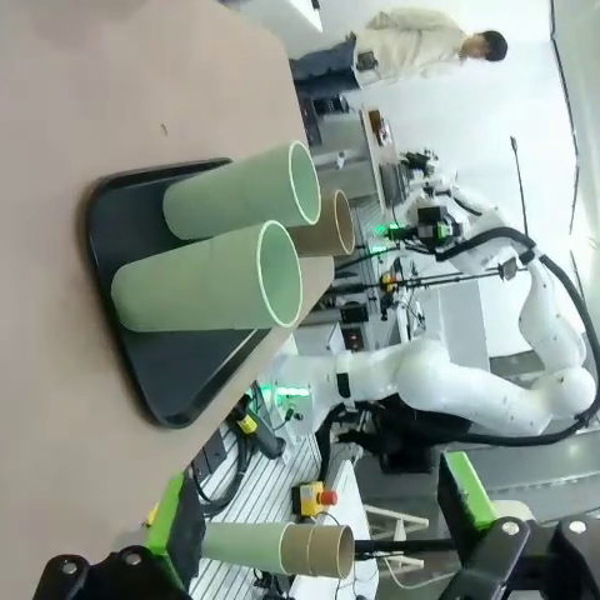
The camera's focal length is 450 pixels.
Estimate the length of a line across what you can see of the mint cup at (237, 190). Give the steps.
Real span ≈ 16.9 cm
Edges: (164, 200), (316, 181)
Apparent span = sqrt((316 - 164)^2 + (200 - 181)^2) = 153 px
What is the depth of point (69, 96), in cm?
33.8
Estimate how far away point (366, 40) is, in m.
2.029
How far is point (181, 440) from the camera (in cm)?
45.2
